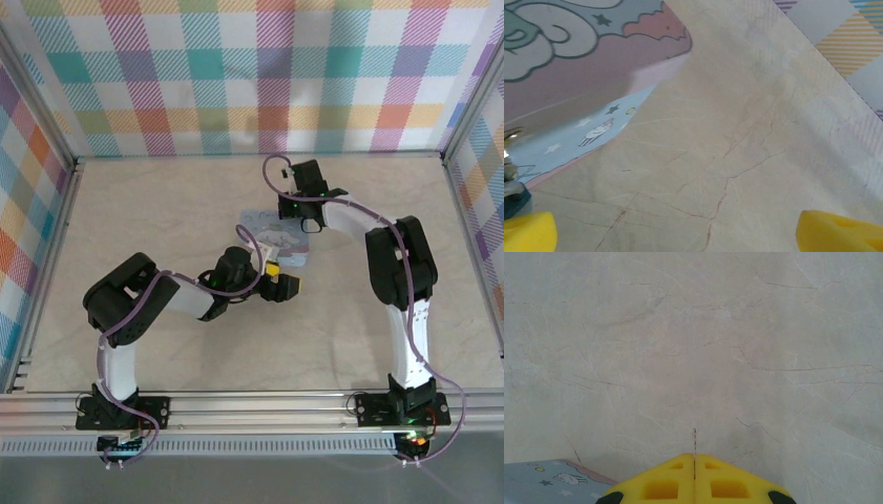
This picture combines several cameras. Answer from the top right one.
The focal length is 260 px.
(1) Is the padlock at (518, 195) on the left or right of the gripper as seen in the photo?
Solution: left
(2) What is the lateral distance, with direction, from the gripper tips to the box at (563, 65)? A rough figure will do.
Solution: 3 centimetres to the left
